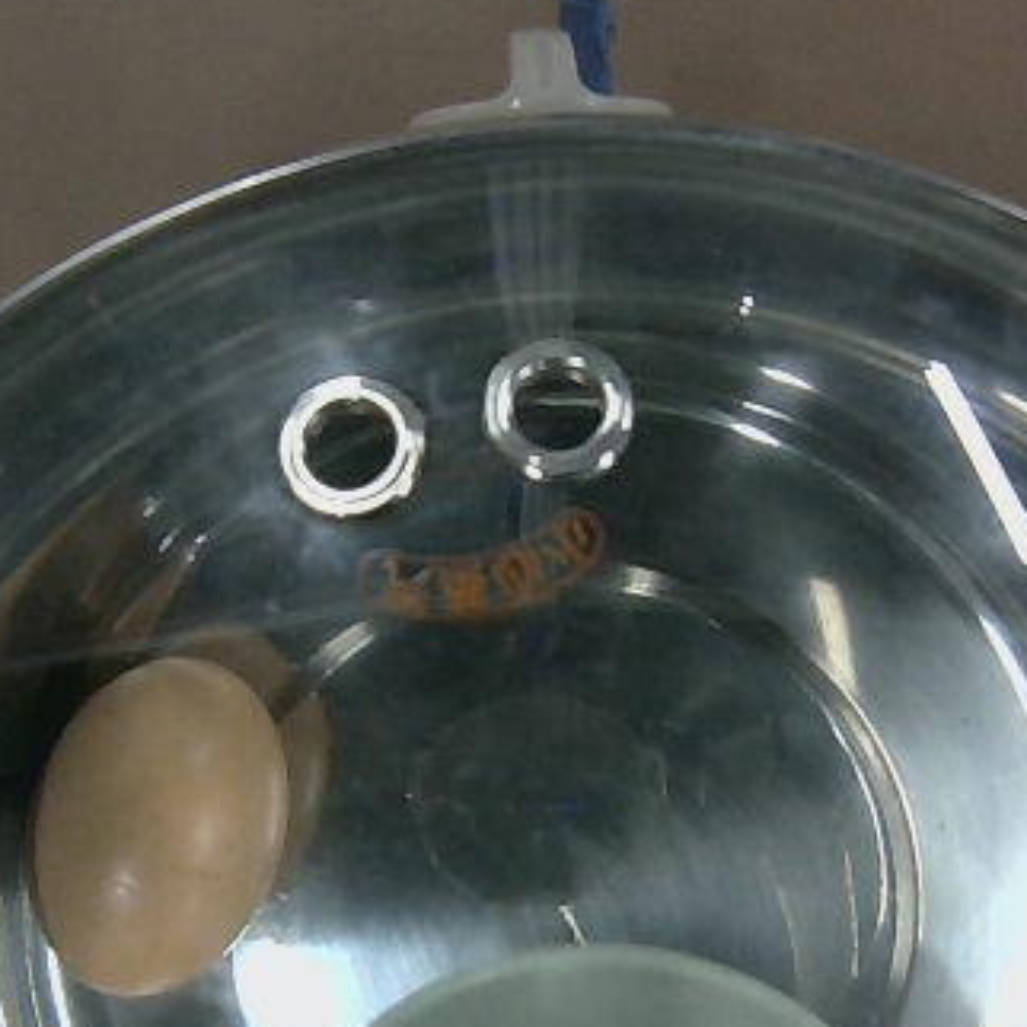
**I'd like the distance from the camera to the brown egg. Measure in millimeters.**
Roughly 239 mm

**To grasp the brown egg, what opening width is needed, in millimeters?**
Roughly 41 mm

